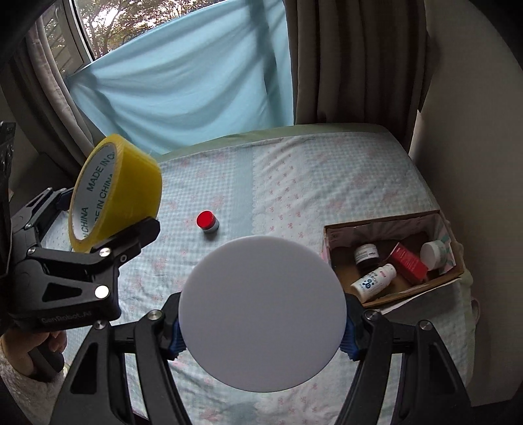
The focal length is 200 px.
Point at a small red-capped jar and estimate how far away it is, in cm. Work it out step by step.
Position in the image: (207, 221)
Opposite edges: (199, 213), (216, 231)
Apparent span = sqrt((216 - 199)**2 + (231 - 213)**2) = 25 px
Actual span ~ 6.5 cm
Distance = focal length * actual span / apparent span = 200 * 6.5 / 25 = 52.0 cm
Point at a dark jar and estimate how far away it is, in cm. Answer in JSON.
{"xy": [366, 255], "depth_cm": 36.3}
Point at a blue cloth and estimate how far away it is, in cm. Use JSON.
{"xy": [183, 84], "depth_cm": 71.5}
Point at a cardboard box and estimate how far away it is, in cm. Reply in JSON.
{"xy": [411, 294], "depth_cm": 25.9}
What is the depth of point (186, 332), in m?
0.069
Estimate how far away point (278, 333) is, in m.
0.069
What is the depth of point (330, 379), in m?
0.283
